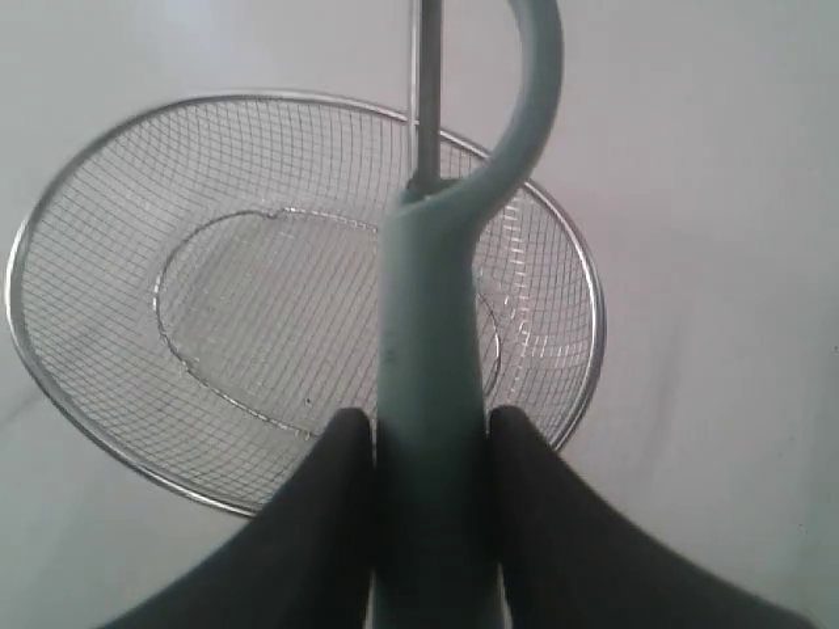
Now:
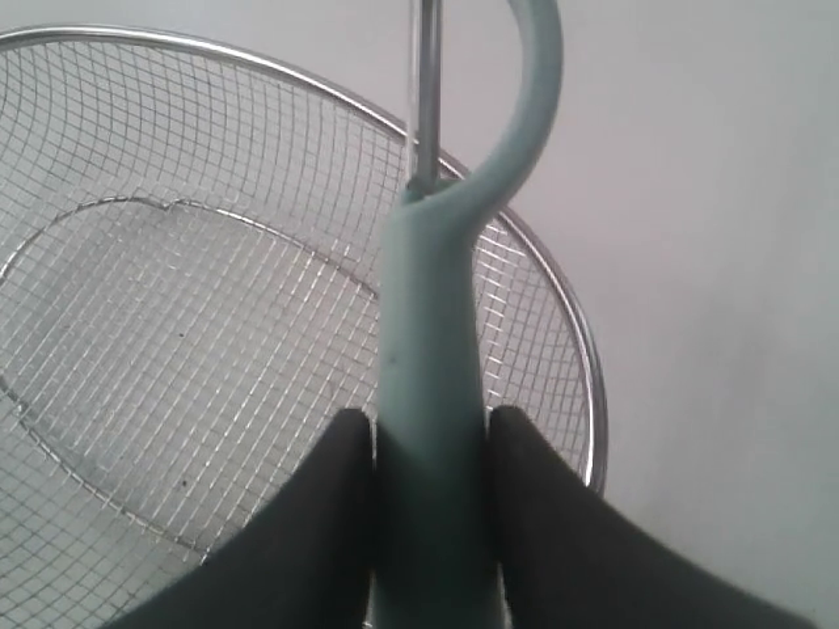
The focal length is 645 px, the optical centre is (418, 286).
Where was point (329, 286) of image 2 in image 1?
hidden
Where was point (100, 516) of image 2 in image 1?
[253, 424]
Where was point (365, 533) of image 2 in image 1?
on the gripper
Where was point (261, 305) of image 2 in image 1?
[348, 275]
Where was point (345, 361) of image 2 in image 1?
hidden
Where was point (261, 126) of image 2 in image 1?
[337, 146]
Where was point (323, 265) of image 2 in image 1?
hidden
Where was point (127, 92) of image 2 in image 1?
[241, 135]
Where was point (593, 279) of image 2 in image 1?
[590, 231]
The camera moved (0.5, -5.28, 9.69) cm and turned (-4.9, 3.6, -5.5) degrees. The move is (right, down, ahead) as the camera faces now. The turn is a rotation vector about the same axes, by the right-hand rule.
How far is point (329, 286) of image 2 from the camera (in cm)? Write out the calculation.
Same point in image 1: hidden, so can't triangulate
Depth by eye ~ 28.0 cm
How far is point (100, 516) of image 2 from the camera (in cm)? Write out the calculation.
Same point in image 1: (253, 424)
Lens distortion: small
Without the rotation = (253, 424) rotated by (4.9, -3.6, 5.5) degrees = (202, 351)
Disparity in y = 351 - 516 = -165 px
Pixels from centre = 351 - 286 = 65 px
Depth = (focal length * move down - pixels from centre * move ahead) / disparity = (645 * (-5.28) - 65 * 9.69) / (-165) = (-3405.6 - 629.85) / (-165) = -4035.45 / (-165) = 24.5 cm
